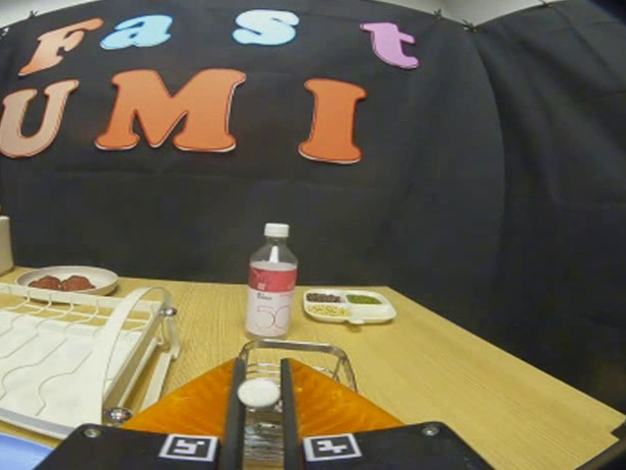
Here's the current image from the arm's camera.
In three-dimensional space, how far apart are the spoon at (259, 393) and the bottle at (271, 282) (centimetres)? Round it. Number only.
31
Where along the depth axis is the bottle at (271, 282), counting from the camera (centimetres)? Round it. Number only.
41
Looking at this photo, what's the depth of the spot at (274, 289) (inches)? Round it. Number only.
16
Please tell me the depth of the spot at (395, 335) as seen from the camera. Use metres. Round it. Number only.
0.50
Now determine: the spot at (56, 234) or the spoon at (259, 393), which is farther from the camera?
spot at (56, 234)
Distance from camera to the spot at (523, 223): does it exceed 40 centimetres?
Yes.
